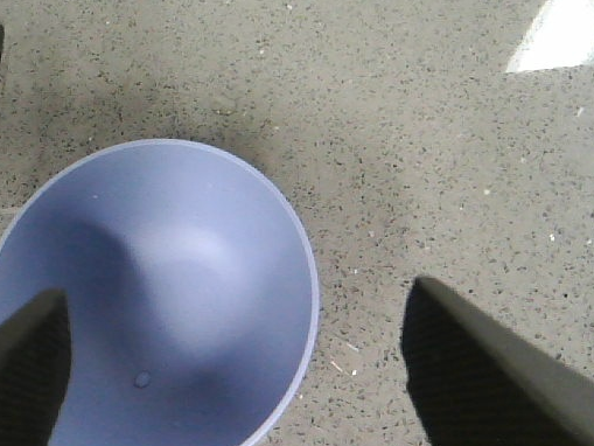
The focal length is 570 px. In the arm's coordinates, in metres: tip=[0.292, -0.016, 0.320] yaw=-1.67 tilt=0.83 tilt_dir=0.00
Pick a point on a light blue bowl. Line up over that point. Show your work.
Light blue bowl: pixel (180, 257)
Where the gripper would land: (281, 390)
Gap right in the image: about -0.055 m
Gap up in the image: about 0.077 m
Image right, in the arm's axes = (cos(yaw), sin(yaw)) = (cos(-1.67), sin(-1.67)) = (-0.099, -0.995)
Image up, in the arm's axes = (-sin(yaw), cos(yaw)) = (0.995, -0.099)
Move = gap right * image right + gap up * image up = -0.055 * (-0.099, -0.995) + 0.077 * (0.995, -0.099) = (0.082, 0.047) m
New position = tip + move = (0.292, -0.016) + (0.082, 0.047) = (0.374, 0.031) m
Length of the move = sqrt(0.082^2 + 0.047^2) = 0.095 m
Lined up already (within 0.02 m)? 0.095 >= 0.02, so no
